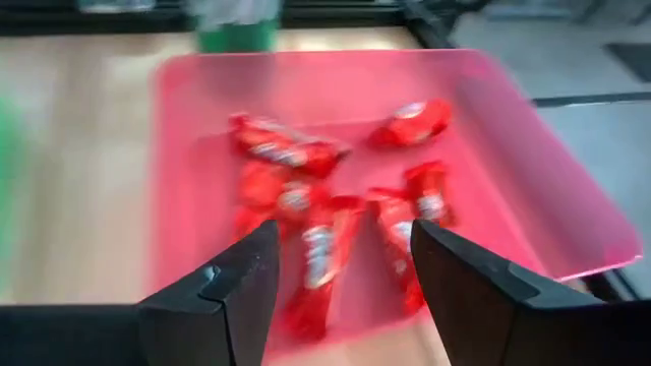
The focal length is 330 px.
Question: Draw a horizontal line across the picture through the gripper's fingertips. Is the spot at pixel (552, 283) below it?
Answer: Yes.

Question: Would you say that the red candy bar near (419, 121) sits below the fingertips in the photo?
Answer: No.

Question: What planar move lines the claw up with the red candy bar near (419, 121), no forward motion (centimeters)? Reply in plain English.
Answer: The lateral and vertical move bringing the gripper in line with the red candy bar near (419, 121) is 6.8cm right and 0.6cm up.

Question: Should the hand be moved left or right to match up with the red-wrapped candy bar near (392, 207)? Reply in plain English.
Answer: To grasp the red-wrapped candy bar near (392, 207), the jaws have to slide right.

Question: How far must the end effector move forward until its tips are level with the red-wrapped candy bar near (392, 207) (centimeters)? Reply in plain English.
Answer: Moving straight along its axis, the tool tip reaches the level of the red-wrapped candy bar near (392, 207) after 10.9cm.

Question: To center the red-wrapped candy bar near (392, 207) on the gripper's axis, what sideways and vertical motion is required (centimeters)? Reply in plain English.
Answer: To center the red-wrapped candy bar near (392, 207) on the tool axis, the gripper moves 3.6cm right and 4.1cm down.

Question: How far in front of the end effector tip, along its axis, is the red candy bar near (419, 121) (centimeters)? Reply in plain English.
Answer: Projected onto the approach axis, the distance from the fingertips to the red candy bar near (419, 121) comes to 17.6cm.

